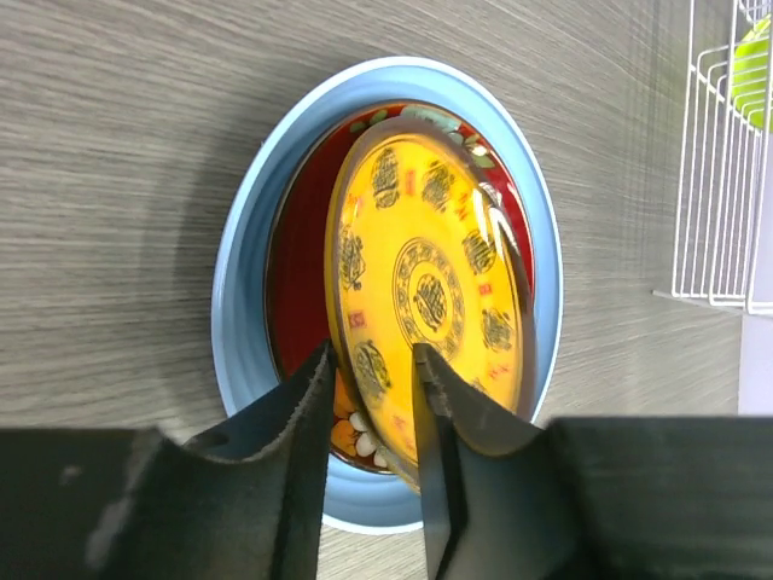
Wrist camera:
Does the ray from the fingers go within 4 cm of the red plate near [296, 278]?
yes
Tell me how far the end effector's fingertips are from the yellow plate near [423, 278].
6.0 cm from the fingertips.
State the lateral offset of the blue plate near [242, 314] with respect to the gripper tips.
4.4 cm to the left, more or less.
